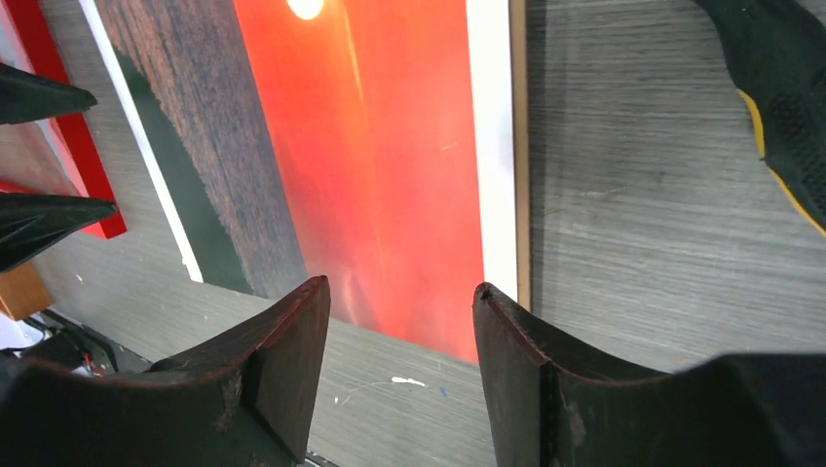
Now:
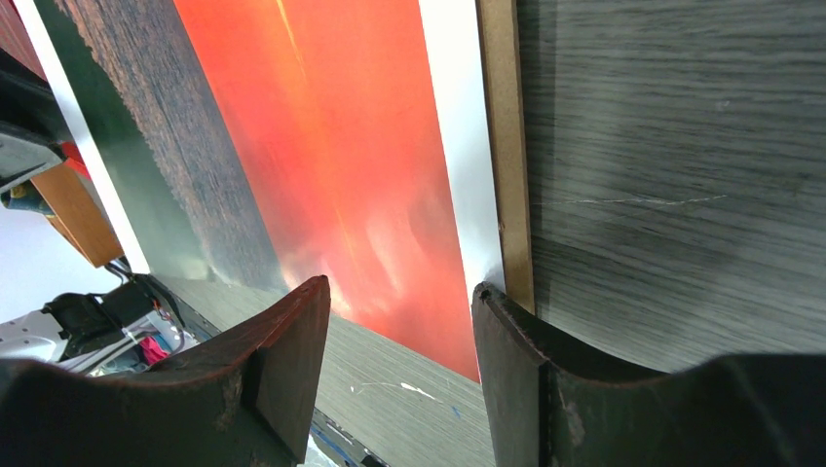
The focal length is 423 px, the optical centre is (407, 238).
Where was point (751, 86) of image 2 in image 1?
[630, 132]
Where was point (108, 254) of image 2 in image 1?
[34, 306]
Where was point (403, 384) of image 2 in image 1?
[394, 378]
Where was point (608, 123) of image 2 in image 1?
[561, 152]
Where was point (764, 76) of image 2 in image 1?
[634, 127]
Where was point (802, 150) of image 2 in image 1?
[654, 163]
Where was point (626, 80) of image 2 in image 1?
[570, 128]
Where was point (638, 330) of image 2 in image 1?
[582, 282]
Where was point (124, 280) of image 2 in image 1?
[46, 335]
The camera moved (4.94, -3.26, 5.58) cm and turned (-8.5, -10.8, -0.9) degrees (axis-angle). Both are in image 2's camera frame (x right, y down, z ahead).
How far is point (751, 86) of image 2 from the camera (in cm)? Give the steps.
Same point in image 1: (630, 132)
Lens distortion: small
Without the rotation = (630, 132) rotated by (8.5, 10.8, 0.9) degrees = (764, 47)
Shift in y = 47 − 86 = -39 px
Pixels from centre = 47 − 238 = -191 px
Depth = (focal length × move down − pixels from centre × move ahead) / shift = (423 × (-3.26) − (-191) × 5.58) / (-39) = (-1378.98 − (-1065.78)) / (-39) = -313.2 / (-39) = 8.0 cm
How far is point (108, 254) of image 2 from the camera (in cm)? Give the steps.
Same point in image 1: (34, 306)
Lens distortion: small
Without the rotation = (34, 306) rotated by (8.5, 10.8, 0.9) degrees = (159, 233)
Shift in x = 159 − 108 = 51 px
Pixels from centre = 159 − 407 = -248 px
Depth = (focal length × move right − pixels from centre × move ahead) / shift = (423 × 4.94 − (-248) × 5.58) / 51 = (2089.62 − (-1383.84)) / 51 = 3473.46 / 51 = 68.1 cm
